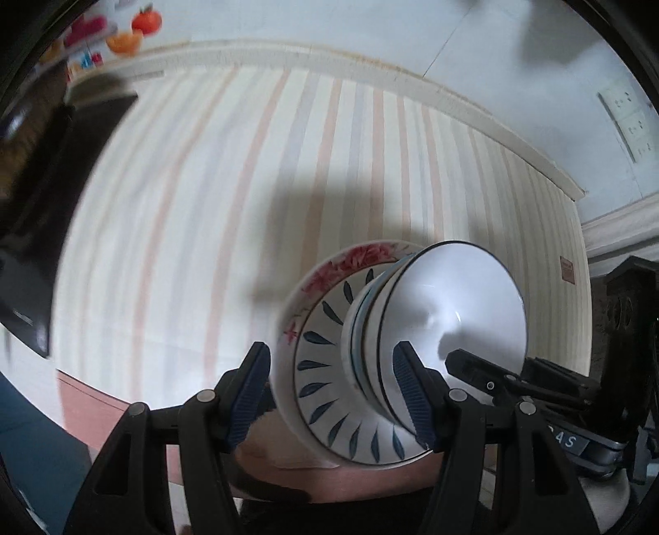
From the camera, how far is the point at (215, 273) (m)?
0.217
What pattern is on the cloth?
Pale stripes in pinkish-tan, grey and cream
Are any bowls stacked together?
Yes, a few bowls are nested together on top of the plates.
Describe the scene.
A wide-angle view looks down on a counter or table covered with a striped cloth, with a stack of plates and bowls near its front edge. A black cooktop with a pan on it is at the left, and a pale tiled wall with a socket panel is behind. Black gripper parts reach in from the bottom.
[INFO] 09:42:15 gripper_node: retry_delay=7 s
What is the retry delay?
7 s
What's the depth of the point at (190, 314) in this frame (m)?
0.205
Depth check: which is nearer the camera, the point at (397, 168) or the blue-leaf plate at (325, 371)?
blue-leaf plate at (325, 371)
